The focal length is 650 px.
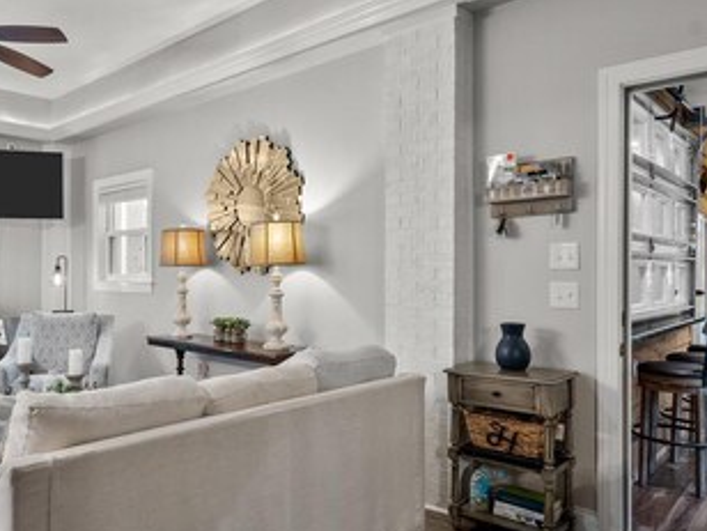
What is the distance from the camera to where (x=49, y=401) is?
5.60 ft

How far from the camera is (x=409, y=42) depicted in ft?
11.9

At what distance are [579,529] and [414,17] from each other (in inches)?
105

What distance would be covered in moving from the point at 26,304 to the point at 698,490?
587 cm

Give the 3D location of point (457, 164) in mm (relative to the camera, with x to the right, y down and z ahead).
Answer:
(508, -519, 3465)

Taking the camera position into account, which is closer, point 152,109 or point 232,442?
point 232,442

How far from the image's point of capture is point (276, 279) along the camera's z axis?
164 inches

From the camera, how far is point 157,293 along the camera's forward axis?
5450 mm

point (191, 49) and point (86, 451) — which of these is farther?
point (191, 49)

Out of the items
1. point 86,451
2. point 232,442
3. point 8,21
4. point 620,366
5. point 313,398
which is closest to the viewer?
point 86,451

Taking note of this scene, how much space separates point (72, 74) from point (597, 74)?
14.6ft

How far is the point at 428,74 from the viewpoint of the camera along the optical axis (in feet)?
11.7

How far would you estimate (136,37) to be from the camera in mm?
4826

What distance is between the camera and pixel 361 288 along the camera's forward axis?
405 centimetres

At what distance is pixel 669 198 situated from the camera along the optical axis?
5702mm

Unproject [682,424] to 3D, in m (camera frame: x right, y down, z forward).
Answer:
(1.99, 0.98, 4.42)

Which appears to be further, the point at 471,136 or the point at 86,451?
the point at 471,136

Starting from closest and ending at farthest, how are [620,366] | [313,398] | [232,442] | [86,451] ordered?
[86,451]
[232,442]
[313,398]
[620,366]

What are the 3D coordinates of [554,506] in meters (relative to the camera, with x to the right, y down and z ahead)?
(0.85, 1.05, 3.02)

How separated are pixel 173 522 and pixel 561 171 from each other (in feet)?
7.70

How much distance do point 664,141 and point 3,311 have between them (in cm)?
612

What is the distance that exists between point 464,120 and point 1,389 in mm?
3686

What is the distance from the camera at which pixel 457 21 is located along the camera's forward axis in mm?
3442
